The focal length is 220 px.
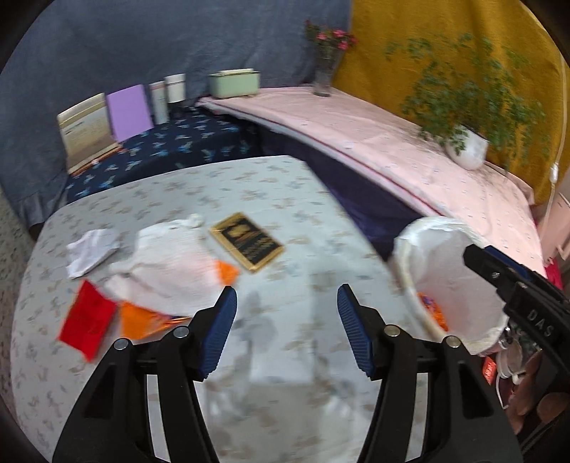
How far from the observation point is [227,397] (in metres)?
0.16

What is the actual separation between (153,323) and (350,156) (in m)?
0.47

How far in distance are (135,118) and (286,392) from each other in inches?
37.82

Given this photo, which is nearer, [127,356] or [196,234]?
[127,356]

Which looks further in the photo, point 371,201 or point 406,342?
point 371,201

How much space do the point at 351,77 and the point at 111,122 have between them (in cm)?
116.3

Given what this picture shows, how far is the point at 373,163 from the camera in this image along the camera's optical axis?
43.1 cm

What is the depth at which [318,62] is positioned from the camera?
86.2 cm

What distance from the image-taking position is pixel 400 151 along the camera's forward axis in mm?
519

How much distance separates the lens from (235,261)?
0.896ft

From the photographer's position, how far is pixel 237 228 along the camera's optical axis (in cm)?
29.8

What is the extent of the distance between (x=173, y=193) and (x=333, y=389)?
391 millimetres

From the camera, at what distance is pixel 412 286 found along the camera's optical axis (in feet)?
0.81

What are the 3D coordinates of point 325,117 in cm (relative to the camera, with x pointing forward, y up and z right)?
(64.6, 37.4, 13.1)

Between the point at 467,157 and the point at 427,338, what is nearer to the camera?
the point at 427,338

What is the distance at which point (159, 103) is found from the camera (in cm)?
68.0

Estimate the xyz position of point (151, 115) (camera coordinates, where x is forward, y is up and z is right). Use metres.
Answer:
(0.702, 0.490, -0.569)

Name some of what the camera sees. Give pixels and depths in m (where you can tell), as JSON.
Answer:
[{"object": "table", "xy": [285, 199], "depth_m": 0.370}, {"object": "lined bin", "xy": [460, 263]}]
